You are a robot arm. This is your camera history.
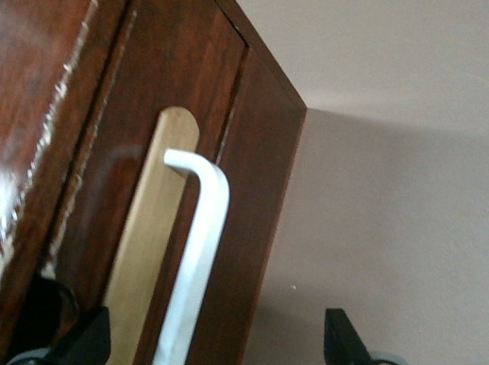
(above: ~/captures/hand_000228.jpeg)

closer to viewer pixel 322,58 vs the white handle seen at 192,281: the white handle seen at 192,281
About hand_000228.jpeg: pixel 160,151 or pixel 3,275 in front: pixel 3,275
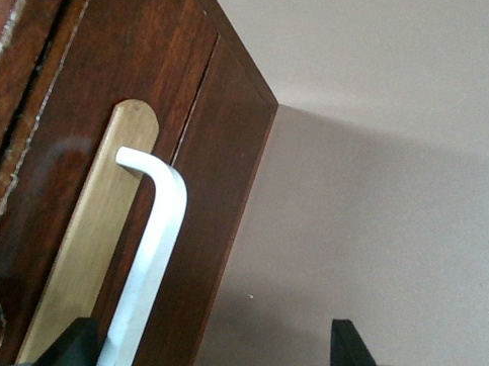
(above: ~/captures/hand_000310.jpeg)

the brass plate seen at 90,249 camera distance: 0.153 meters
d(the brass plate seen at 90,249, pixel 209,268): 0.131 meters
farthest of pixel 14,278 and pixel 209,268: pixel 209,268
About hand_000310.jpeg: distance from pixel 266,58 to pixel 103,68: 0.211 meters
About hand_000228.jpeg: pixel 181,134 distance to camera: 0.171 meters
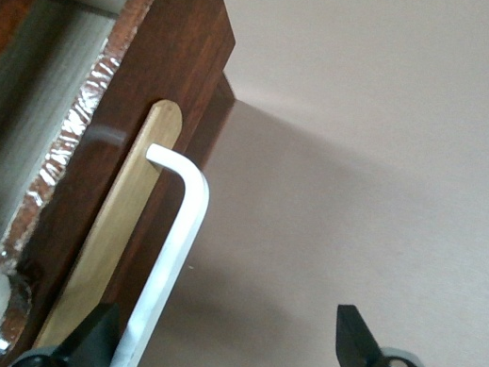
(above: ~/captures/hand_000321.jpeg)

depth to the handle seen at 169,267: 0.139 meters
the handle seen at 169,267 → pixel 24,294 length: 0.050 meters
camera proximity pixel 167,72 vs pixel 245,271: pixel 167,72
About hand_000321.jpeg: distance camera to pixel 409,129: 0.289 meters
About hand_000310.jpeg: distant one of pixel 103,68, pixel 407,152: pixel 407,152
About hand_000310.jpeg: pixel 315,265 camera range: 0.275 meters
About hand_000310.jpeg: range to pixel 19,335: 0.134 meters
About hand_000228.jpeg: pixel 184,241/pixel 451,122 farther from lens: pixel 451,122
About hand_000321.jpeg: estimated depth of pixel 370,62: 0.310 meters
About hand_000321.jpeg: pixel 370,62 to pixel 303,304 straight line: 0.208 meters
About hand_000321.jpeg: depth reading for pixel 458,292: 0.254 meters
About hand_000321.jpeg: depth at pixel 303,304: 0.274 meters
